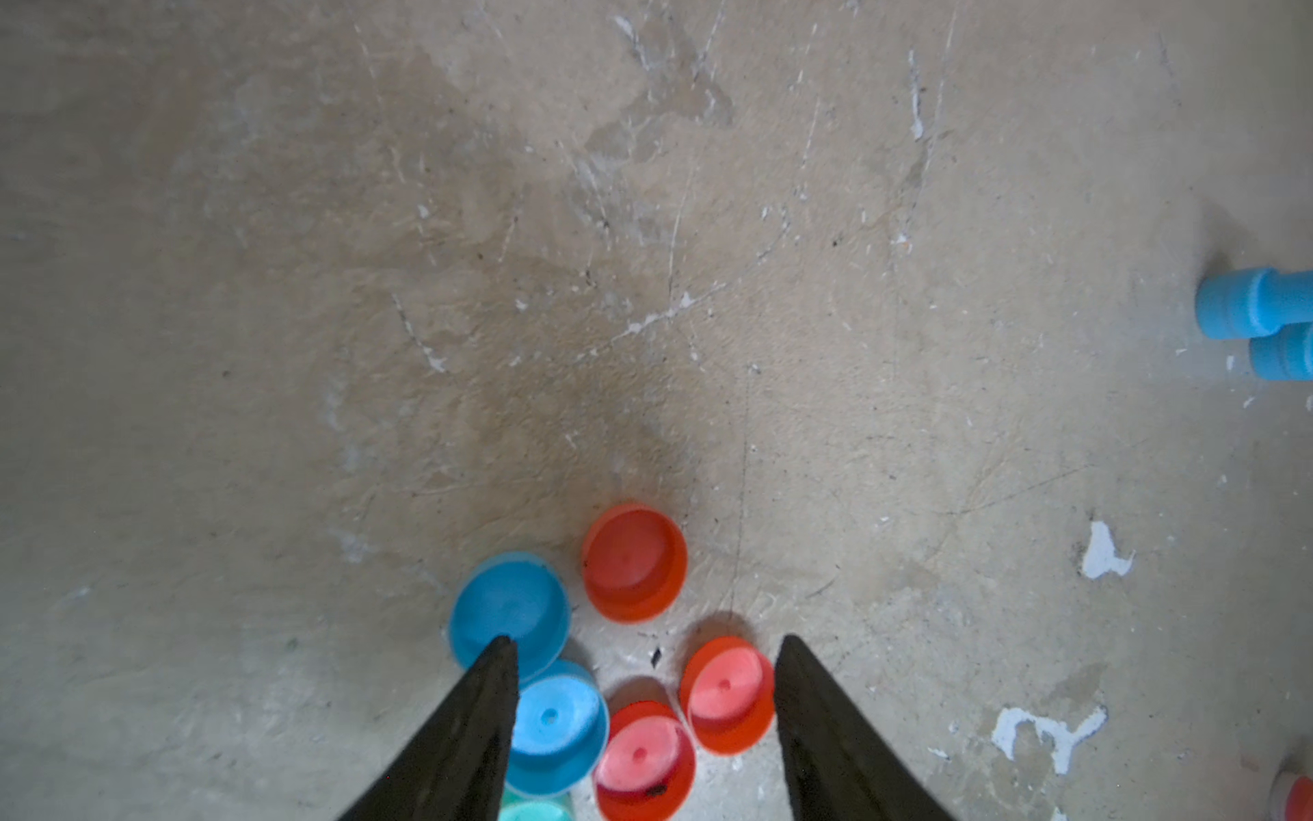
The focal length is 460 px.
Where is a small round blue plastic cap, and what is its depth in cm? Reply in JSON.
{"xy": [513, 600], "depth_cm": 10.4}
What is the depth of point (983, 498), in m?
0.157
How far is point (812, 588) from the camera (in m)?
0.136
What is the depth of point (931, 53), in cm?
14.7
